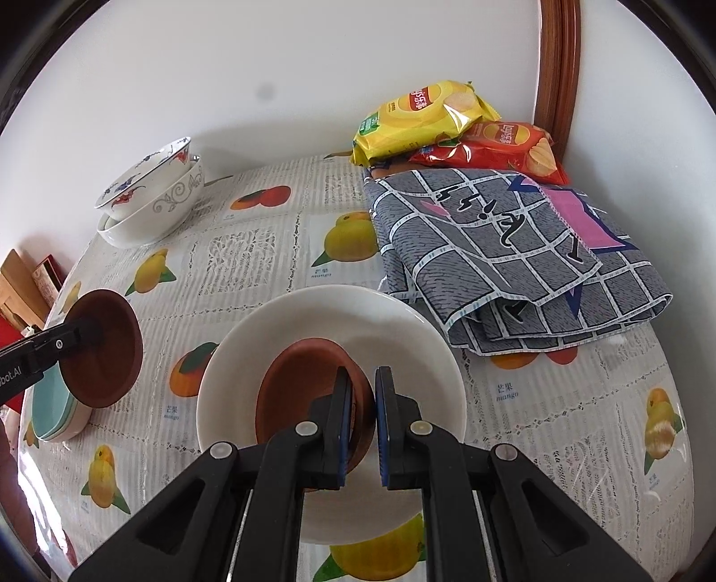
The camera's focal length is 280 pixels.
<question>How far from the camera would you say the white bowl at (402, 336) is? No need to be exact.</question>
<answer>13 cm</answer>
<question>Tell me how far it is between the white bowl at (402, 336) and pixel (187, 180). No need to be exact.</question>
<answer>33 cm</answer>
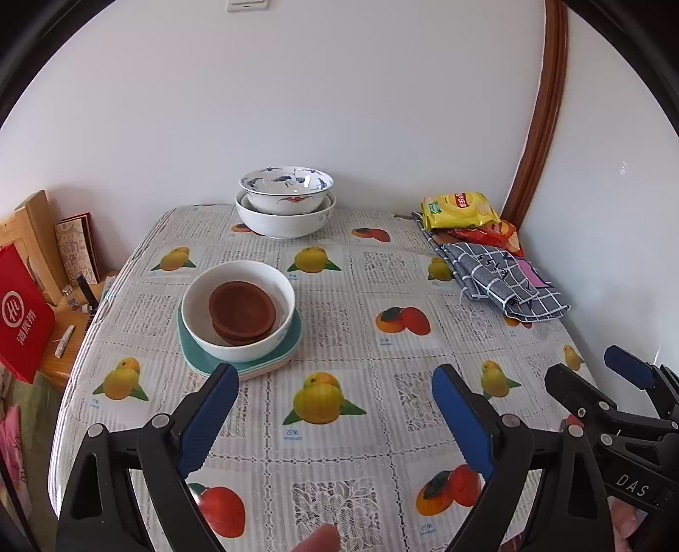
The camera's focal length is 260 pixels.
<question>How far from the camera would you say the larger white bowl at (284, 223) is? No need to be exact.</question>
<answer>41 cm</answer>
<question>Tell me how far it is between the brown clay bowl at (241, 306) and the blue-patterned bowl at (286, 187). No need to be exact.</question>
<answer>36 cm</answer>
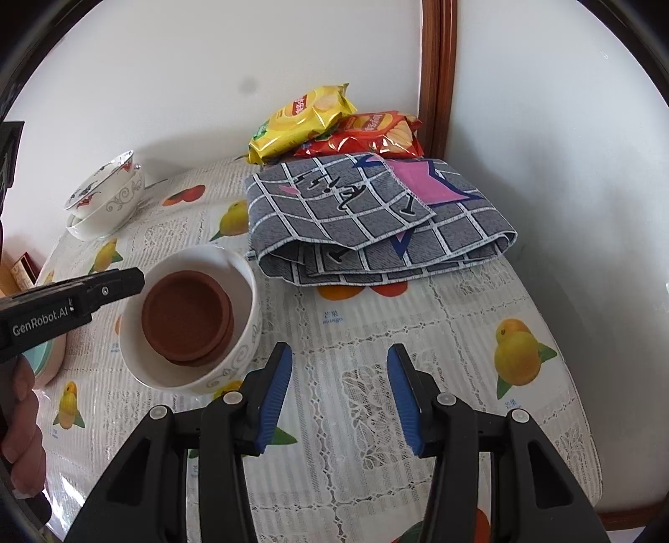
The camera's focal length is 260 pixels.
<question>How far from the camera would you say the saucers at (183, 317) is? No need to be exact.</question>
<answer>17 cm</answer>
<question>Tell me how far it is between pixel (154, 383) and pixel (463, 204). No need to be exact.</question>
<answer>32 cm</answer>
